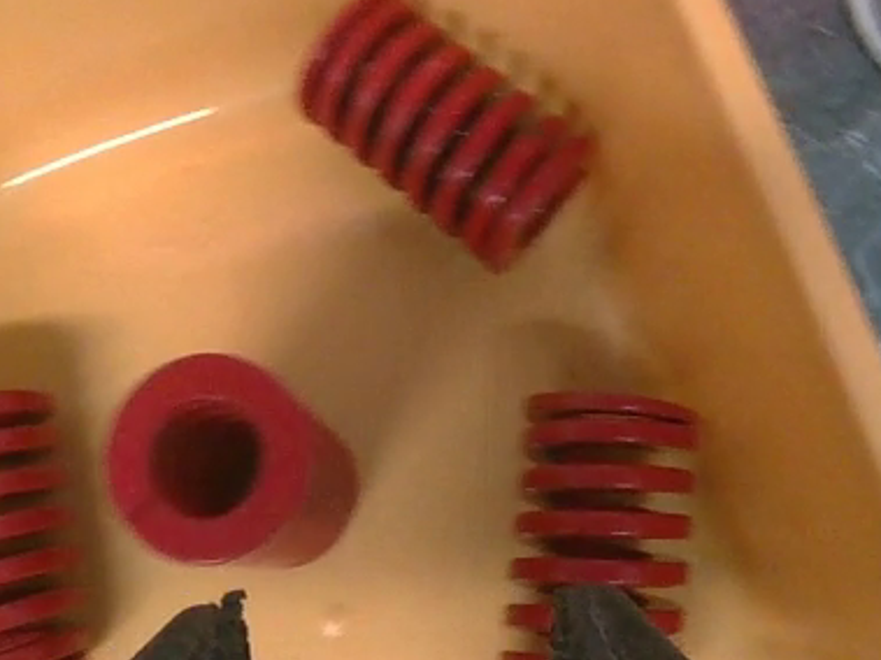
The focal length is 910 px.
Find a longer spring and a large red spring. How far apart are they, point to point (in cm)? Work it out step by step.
Longer spring: pixel (596, 445), depth ≈ 14.8 cm
Large red spring: pixel (394, 89), depth ≈ 16.0 cm
Difference across the image ≈ 7.0 cm
Depth difference = 16.0 − 14.8 = 1.2 cm
Total distance = √(difference across the image² + depth difference²) = √(7.0² + 1.2²) = 7.1 cm
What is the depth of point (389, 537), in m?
0.169
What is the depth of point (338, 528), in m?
0.162
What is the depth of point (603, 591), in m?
0.089
